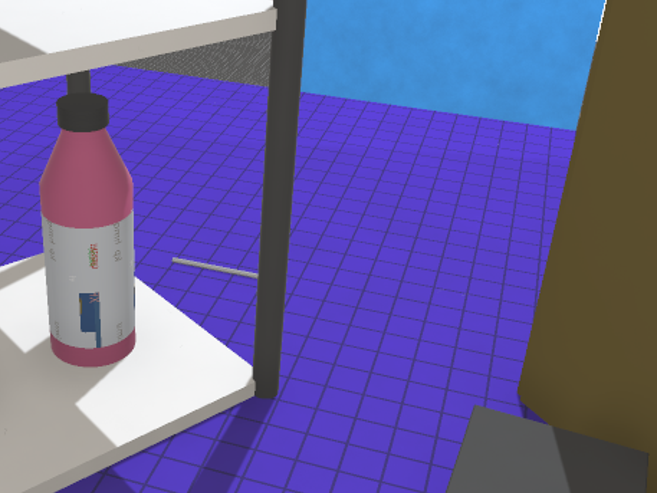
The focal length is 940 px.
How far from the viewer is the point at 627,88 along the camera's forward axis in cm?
49.9

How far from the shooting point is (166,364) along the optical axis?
598 millimetres

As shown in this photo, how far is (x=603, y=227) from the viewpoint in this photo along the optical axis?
532 millimetres

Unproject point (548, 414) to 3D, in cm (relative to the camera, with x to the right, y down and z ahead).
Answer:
(13.4, 10.3, 60.0)

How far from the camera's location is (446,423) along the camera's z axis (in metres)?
0.593

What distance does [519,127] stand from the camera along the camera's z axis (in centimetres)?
103.8

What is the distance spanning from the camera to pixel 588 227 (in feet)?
1.775

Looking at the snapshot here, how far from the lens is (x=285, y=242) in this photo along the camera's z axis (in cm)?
54.3

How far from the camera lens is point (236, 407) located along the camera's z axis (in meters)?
0.585

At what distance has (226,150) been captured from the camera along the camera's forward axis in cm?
92.8
